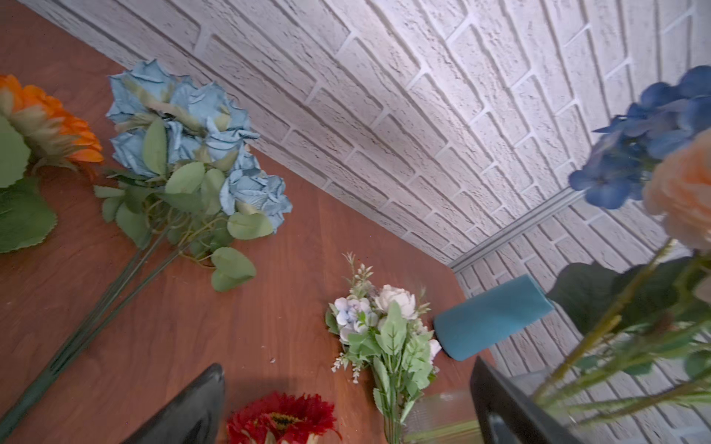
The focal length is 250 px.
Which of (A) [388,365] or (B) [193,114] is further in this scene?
(A) [388,365]

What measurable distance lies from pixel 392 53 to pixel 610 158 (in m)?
0.349

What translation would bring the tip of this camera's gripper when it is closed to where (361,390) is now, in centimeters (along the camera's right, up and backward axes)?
(1.7, -14.9, -24.3)

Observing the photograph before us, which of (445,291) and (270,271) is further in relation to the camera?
(445,291)

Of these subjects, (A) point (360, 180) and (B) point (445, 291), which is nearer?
(A) point (360, 180)

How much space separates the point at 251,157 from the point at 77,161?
15.2 centimetres

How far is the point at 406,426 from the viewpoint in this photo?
33.0cm

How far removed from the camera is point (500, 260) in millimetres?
831

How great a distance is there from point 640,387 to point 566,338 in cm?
13.9

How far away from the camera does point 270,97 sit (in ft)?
1.499

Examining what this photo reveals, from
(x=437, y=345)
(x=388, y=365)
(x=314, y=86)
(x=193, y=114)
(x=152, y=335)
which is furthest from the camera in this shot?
(x=314, y=86)

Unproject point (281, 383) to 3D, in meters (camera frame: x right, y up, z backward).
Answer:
(-0.073, -0.155, -0.272)

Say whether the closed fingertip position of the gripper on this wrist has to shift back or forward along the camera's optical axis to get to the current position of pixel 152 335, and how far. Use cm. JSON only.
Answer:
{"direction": "forward", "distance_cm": 12.6}

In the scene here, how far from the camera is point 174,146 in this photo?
10.28 inches

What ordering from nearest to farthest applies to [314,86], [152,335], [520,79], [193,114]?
[152,335]
[193,114]
[314,86]
[520,79]

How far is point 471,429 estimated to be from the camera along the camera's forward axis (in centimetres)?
29.3

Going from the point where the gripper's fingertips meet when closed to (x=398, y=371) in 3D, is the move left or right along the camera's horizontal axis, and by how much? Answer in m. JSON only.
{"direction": "right", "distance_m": 0.068}

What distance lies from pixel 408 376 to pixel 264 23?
53.3cm

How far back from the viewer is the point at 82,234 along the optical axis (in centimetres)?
22.6

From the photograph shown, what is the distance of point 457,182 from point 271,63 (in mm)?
508

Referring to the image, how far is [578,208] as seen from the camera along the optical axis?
717mm

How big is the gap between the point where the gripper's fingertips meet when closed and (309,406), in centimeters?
18.6

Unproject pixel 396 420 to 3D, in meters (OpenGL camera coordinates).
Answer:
(0.059, -0.218, -0.309)

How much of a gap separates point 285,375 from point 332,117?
1.404ft

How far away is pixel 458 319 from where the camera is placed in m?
0.522

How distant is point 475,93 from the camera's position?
50.8 centimetres

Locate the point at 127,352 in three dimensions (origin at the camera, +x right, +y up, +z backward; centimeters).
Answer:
(-18.1, -9.1, -20.3)
